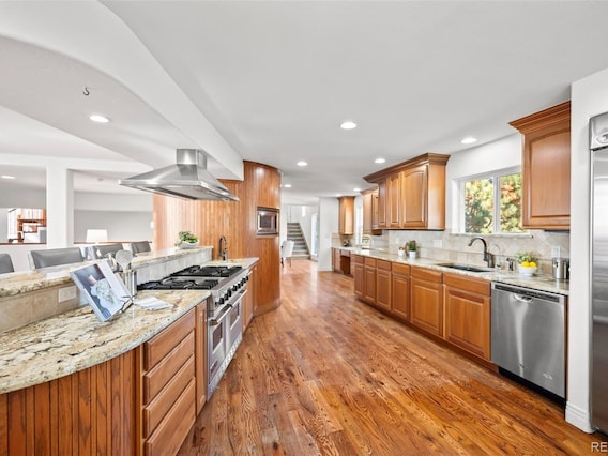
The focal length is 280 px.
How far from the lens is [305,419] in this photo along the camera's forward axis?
6.43ft

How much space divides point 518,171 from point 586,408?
7.47 ft

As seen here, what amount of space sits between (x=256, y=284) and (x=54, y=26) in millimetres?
3570

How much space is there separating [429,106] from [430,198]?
1.75 meters

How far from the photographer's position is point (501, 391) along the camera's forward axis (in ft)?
7.31

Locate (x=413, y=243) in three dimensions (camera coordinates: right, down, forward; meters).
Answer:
(1.73, 0.24, 4.35)

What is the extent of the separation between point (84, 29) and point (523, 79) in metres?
2.53

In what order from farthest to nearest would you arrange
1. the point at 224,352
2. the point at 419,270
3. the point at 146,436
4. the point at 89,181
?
the point at 89,181
the point at 419,270
the point at 224,352
the point at 146,436

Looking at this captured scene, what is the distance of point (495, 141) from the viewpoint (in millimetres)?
3162

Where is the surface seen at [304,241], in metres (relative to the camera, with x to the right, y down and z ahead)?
(0.05, 0.60, 12.83)

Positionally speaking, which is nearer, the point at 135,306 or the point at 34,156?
the point at 135,306

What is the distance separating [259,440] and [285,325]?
6.84 ft

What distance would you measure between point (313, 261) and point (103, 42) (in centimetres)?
1029

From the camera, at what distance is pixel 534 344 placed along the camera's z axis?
215 cm

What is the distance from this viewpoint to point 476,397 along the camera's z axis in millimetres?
2148

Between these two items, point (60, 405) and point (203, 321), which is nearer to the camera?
point (60, 405)

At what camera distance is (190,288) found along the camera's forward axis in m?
2.19

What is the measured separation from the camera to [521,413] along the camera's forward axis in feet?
6.37

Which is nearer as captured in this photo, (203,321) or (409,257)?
(203,321)

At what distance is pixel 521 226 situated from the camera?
2451 mm

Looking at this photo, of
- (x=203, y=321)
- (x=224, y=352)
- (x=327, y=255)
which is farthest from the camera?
(x=327, y=255)

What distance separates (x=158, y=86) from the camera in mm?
1808

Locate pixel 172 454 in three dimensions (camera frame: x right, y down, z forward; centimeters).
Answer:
(-72, 125, 160)
